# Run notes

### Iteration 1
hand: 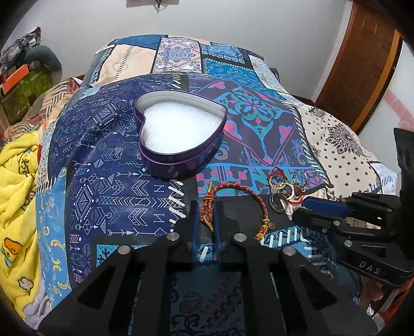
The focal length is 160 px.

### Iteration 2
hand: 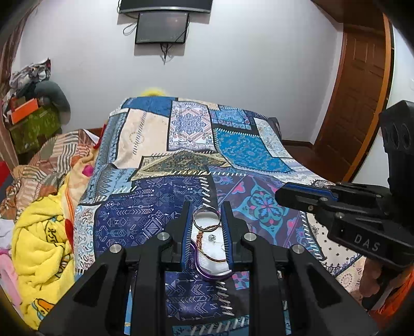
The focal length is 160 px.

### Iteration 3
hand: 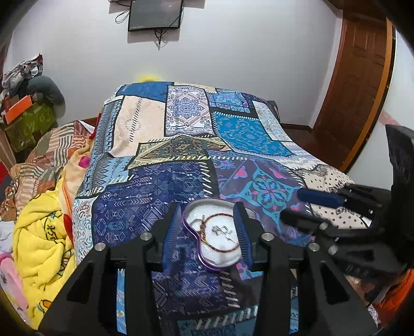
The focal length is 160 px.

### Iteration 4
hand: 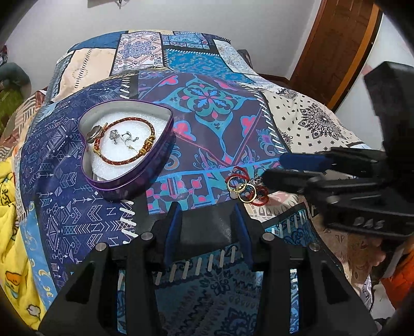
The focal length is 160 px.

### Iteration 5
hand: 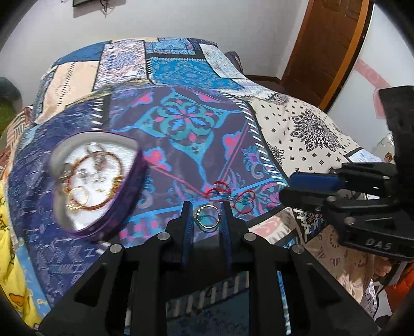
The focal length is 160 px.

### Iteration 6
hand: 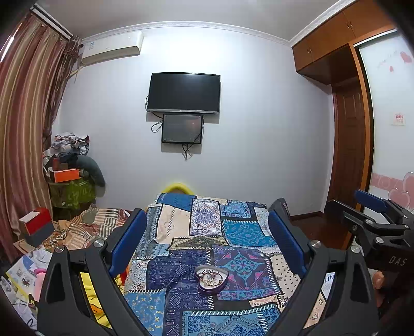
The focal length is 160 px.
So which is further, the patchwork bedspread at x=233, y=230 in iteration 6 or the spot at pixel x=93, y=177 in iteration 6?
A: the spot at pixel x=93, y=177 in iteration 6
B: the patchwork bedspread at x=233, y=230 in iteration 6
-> A
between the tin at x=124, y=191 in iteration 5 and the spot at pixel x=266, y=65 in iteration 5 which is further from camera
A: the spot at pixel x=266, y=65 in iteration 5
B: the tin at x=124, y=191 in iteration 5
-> A
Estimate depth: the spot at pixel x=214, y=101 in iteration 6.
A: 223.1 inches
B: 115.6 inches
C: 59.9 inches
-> C
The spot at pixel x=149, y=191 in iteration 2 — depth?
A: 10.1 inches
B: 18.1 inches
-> A
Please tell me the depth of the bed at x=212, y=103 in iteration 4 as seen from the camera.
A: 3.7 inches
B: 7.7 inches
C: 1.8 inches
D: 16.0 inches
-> B
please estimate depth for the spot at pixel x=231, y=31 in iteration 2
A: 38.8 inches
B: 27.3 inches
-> A
